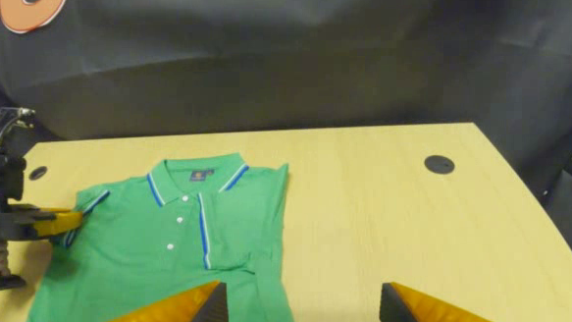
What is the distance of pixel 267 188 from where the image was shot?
477mm

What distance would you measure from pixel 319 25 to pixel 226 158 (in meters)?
0.309

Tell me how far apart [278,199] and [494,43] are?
0.506 metres

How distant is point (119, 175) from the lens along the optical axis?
1.785ft

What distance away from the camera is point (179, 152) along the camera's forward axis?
597 mm

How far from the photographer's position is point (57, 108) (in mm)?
615

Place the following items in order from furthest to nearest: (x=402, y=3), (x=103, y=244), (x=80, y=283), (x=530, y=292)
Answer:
(x=402, y=3) > (x=103, y=244) > (x=80, y=283) > (x=530, y=292)

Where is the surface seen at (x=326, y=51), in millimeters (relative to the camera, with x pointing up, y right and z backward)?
(216, 69, -514)

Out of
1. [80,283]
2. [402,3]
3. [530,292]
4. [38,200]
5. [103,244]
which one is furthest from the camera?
[38,200]

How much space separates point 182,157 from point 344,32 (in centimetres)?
39.2

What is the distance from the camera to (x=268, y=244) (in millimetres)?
383

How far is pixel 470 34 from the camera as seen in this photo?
45.4 cm

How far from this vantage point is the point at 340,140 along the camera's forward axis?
581 millimetres

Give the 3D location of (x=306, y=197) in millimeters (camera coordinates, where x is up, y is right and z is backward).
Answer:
(-62, 30, -459)

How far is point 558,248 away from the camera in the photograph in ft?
0.955

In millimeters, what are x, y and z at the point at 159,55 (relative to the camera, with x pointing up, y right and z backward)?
(226, -245, -536)

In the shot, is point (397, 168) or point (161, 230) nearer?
point (161, 230)

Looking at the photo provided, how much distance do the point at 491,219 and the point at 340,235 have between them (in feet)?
0.719

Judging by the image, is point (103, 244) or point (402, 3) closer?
point (103, 244)

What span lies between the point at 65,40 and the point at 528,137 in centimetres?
108.2

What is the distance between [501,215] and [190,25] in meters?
0.620

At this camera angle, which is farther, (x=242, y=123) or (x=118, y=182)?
(x=242, y=123)

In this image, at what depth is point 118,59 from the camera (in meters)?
0.542
